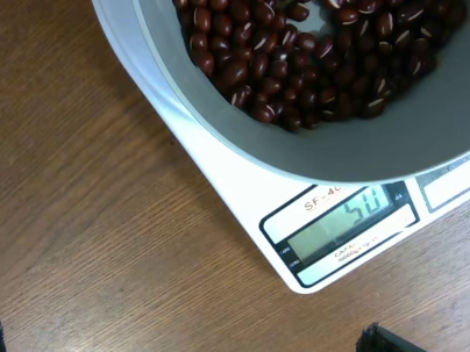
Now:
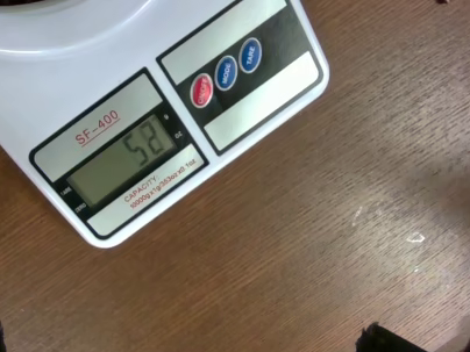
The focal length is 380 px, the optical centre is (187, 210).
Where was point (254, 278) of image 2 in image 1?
[425, 310]
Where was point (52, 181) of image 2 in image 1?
[275, 243]
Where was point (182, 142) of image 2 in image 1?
[400, 202]
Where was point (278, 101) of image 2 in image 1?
out of view
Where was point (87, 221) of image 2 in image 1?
[297, 274]
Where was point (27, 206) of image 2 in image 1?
[230, 251]
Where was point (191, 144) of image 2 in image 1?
[408, 204]
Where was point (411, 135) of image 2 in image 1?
out of view
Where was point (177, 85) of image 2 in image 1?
hidden
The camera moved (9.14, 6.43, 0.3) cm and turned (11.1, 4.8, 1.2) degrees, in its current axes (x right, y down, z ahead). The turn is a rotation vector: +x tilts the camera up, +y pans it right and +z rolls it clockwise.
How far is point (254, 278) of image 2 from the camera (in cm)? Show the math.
Match in image 1: (425, 310)
Lens distortion: small
Without the rotation = (425, 310) rotated by (-11.1, -4.8, -1.2) degrees = (400, 382)
Shift in x = 400 - 254 = 146 px
Pixels from centre = 400 - 187 = 213 px
Depth = (focal length * move right - pixels from centre * move ahead) / shift = (380 * 9.14 - 213 * 0.3) / 146 = (3473.2 - 63.9) / 146 = 3409.3 / 146 = 23.4 cm
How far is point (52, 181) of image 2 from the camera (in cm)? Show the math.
Match in image 1: (275, 243)
Lens distortion: small
Without the rotation = (275, 243) rotated by (-11.1, -4.8, -1.2) degrees = (246, 317)
Shift in x = 246 - 52 = 194 px
Pixels from centre = 246 - 187 = 59 px
Depth = (focal length * move right - pixels from centre * move ahead) / shift = (380 * 9.14 - 59 * 0.3) / 194 = (3473.2 - 17.7) / 194 = 3455.5 / 194 = 17.8 cm
